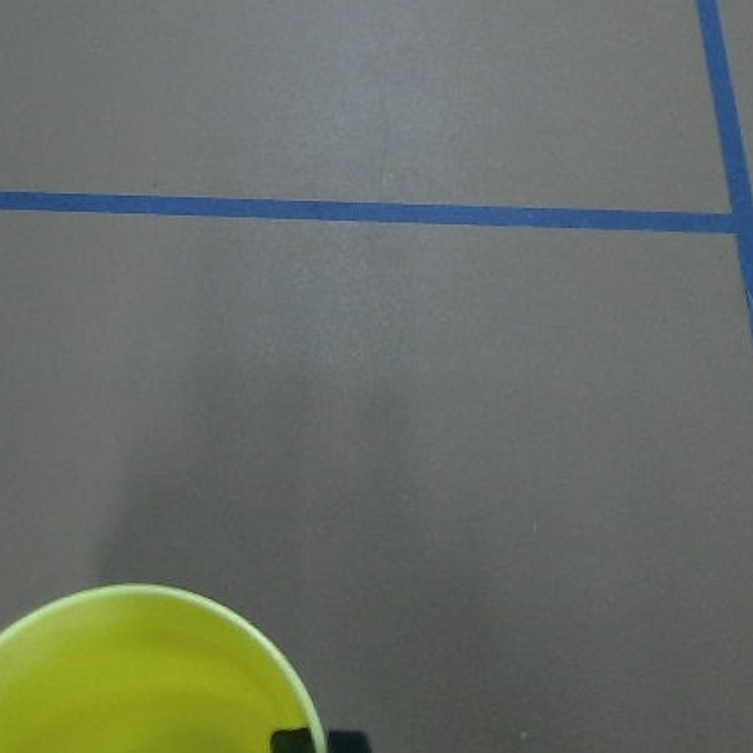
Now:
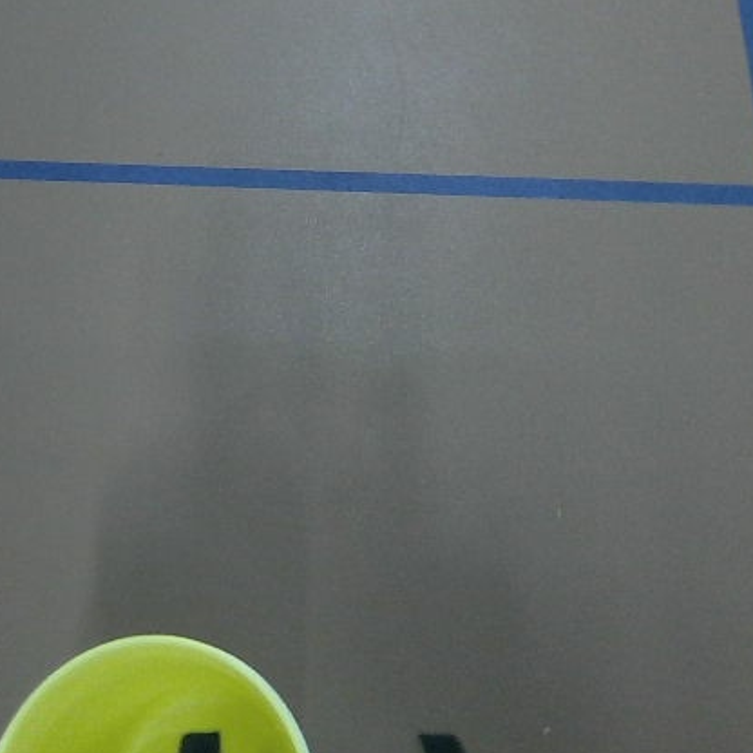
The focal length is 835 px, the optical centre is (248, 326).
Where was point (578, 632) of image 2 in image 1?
[554, 641]
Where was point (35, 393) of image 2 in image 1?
[35, 415]
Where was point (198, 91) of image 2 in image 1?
[190, 125]
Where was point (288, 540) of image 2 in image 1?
[278, 554]
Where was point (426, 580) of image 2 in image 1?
[409, 592]
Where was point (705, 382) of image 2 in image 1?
[672, 402]
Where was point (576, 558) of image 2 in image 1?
[551, 570]
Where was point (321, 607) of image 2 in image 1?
[309, 618]
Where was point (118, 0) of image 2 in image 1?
[113, 38]
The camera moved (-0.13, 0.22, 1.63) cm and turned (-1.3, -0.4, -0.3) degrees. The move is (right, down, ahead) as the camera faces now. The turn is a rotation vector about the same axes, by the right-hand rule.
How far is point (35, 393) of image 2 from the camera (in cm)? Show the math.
Same point in image 1: (35, 415)
Lens distortion: small
Corrected for the turn = (35, 415) rotated by (1.3, 0.4, 0.3) degrees = (41, 395)
Disparity in x = 41 - 35 = 6 px, too small to triangulate
Estimated depth ≈ 34.5 cm
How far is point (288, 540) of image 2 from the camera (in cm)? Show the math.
Same point in image 1: (278, 554)
Lens distortion: small
Corrected for the turn = (278, 554) rotated by (1.3, 0.4, 0.3) degrees = (283, 534)
Disparity in y = 534 - 540 = -6 px, too small to triangulate
Estimated depth ≈ 31.2 cm
